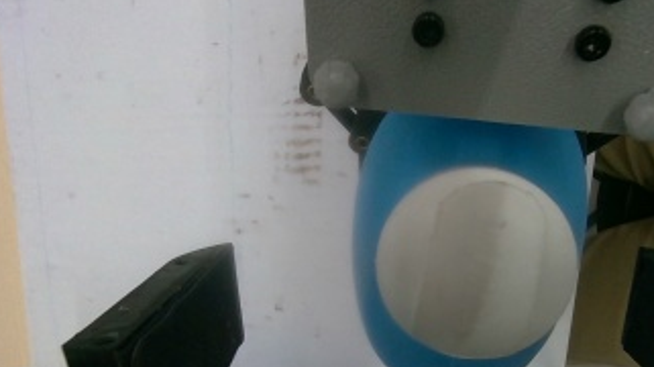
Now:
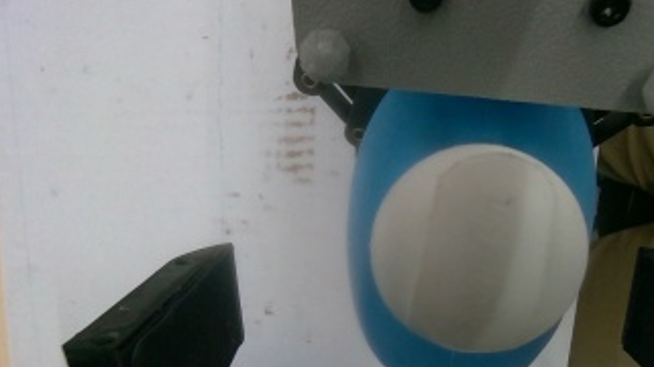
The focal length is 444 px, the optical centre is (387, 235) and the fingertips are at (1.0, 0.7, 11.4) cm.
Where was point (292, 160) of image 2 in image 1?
[300, 161]
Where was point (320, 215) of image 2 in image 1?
[328, 214]
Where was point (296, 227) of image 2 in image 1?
[304, 226]
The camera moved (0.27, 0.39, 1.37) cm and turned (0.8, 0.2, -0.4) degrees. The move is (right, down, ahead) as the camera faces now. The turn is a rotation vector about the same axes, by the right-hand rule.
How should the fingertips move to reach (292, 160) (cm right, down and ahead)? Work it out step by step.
In image 1: (300, 161)
Lens distortion: small
Corrected for the turn = (300, 161) rotated by (-0.8, -0.2, 0.4) degrees = (299, 167)
Disparity in x = 299 − 292 = 7 px, too small to triangulate
Estimated depth ≈ 35.9 cm
Right of the camera = (x − centre x) × depth ÷ focal length = (292 − 387) × 35.9 ÷ 444 = -7.7 cm
Down from the camera = (y − centre y) × depth ÷ focal length = (160 − 235) × 35.9 ÷ 444 = -6.1 cm
Offset = (right, down, depth) − fingertips = (-7.7, -6.1, 35.9) − (1.0, 0.7, 11.4) = (-8.7, -6.8, 24.5) cm
If I closed now, would that point be between the fingertips? no
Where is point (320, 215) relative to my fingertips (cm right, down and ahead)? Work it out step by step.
In image 1: (328, 214)
Lens distortion: small
Corrected for the turn = (328, 214) rotated by (-0.8, -0.2, 0.4) degrees = (327, 220)
Disparity in x = 327 − 320 = 7 px, too small to triangulate
Estimated depth ≈ 36.5 cm
Right of the camera = (x − centre x) × depth ÷ focal length = (320 − 387) × 36.5 ÷ 444 = -5.5 cm
Down from the camera = (y − centre y) × depth ÷ focal length = (215 − 235) × 36.5 ÷ 444 = -1.6 cm
Offset = (right, down, depth) − fingertips = (-5.5, -1.6, 36.5) − (1.0, 0.7, 11.4) = (-6.5, -2.3, 25.1) cm
If I closed now, would that point be between the fingertips? no
